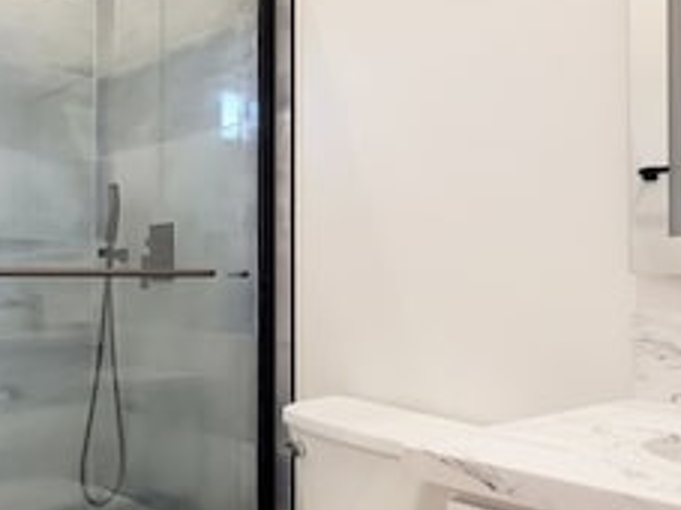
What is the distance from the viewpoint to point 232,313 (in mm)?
1912

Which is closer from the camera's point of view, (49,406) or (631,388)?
(631,388)

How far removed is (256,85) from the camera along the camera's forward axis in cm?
192

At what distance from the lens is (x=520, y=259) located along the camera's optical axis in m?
1.39

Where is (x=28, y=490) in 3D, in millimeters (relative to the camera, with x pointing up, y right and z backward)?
(-637, -841, -2040)

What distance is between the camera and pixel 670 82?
1.23 m

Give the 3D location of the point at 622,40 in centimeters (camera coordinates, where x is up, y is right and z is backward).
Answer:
(32, 43, -129)

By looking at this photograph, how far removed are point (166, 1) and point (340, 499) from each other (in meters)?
1.33

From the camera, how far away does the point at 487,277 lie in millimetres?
1427

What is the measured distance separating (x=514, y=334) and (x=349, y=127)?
1.95 feet

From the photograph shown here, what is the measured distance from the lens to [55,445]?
6.90ft

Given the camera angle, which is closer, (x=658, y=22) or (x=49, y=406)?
(x=658, y=22)

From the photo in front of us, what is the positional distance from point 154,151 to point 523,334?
1.15m

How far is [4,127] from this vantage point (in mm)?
2023

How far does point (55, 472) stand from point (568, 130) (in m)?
1.59

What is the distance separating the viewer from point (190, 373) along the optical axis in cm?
199

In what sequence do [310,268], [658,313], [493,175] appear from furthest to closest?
[310,268], [493,175], [658,313]

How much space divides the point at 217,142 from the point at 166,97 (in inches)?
9.1

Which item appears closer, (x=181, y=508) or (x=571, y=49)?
(x=571, y=49)

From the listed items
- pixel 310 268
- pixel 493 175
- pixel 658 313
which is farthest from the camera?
pixel 310 268

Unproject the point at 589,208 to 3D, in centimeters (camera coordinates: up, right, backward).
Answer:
(7, 39, -130)

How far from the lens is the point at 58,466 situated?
210 centimetres

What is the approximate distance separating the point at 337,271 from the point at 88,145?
2.84 ft
